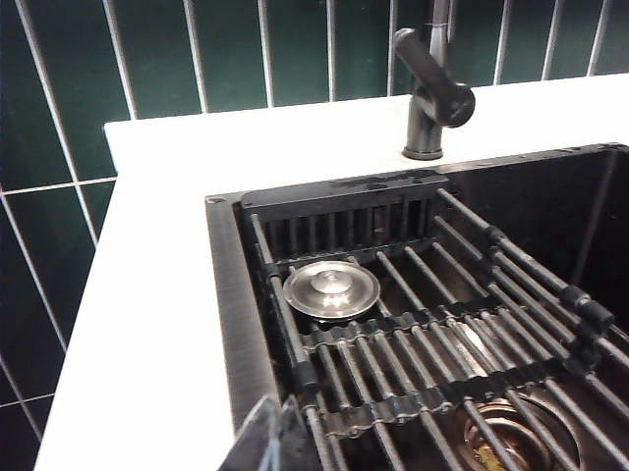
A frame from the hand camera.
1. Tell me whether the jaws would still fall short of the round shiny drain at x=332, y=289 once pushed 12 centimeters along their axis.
Yep
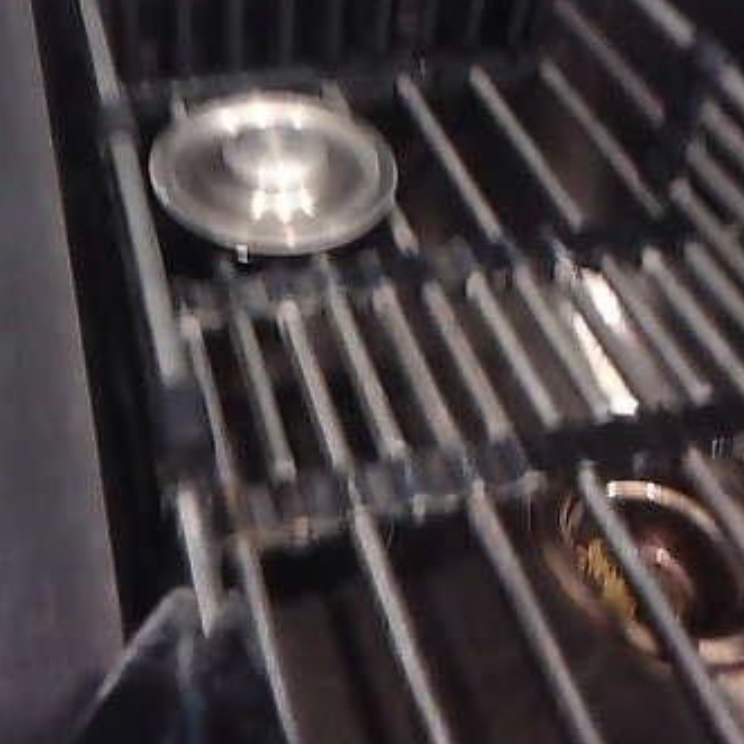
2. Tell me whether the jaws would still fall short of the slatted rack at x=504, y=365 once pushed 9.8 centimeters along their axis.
Yep
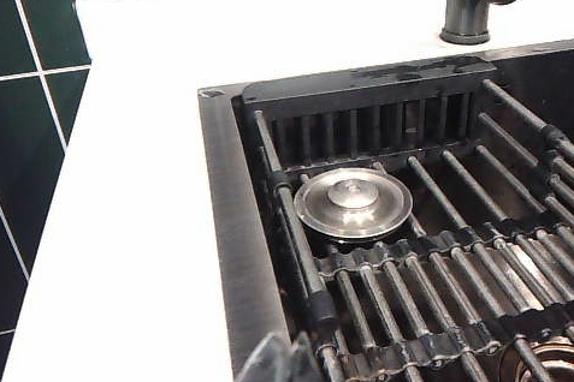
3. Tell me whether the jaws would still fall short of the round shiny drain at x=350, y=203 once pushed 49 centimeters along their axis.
Nope
